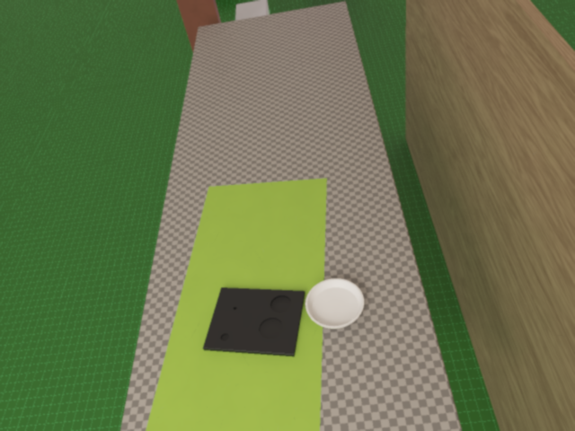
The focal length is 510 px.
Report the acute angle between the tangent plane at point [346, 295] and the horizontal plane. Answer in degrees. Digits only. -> 1
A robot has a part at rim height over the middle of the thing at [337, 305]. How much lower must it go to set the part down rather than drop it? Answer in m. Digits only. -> 0.013
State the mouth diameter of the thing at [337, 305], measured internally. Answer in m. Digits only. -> 0.096
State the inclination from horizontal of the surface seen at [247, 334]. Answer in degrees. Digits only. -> 0
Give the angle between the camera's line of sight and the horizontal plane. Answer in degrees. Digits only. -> 45
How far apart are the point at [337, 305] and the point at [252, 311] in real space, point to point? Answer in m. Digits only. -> 0.152
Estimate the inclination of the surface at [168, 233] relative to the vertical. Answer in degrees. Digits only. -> 90
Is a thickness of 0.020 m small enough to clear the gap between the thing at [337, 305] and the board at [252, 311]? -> no
